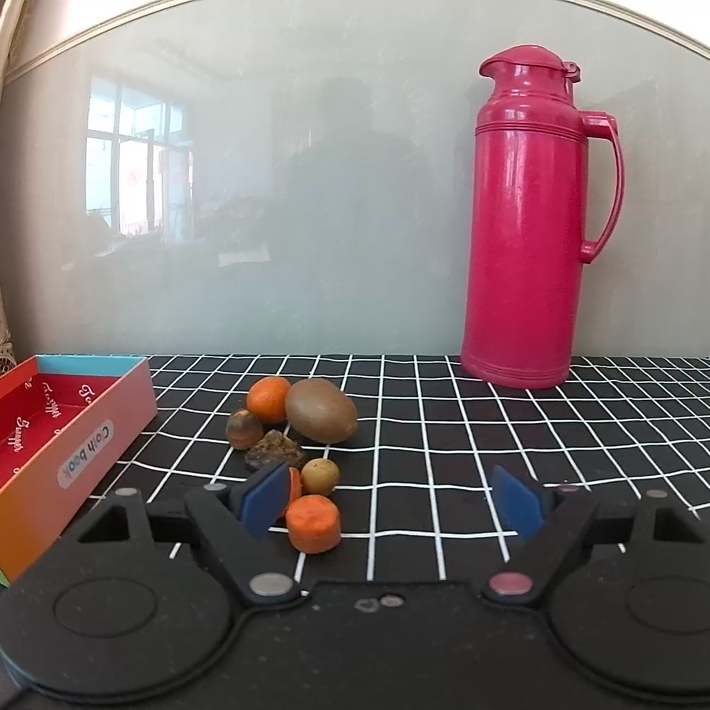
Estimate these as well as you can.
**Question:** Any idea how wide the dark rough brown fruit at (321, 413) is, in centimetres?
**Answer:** Looks like 6.1 cm.

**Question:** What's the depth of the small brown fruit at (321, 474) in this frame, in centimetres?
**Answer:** Estimated at 24.7 cm.

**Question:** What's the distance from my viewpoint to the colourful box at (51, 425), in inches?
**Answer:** Roughly 11.8 in.

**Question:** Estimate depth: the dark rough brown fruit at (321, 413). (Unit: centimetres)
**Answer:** It's 30.2 cm away.

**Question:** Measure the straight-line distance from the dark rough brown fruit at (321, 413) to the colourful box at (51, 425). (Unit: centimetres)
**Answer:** My estimate is 29.0 cm.

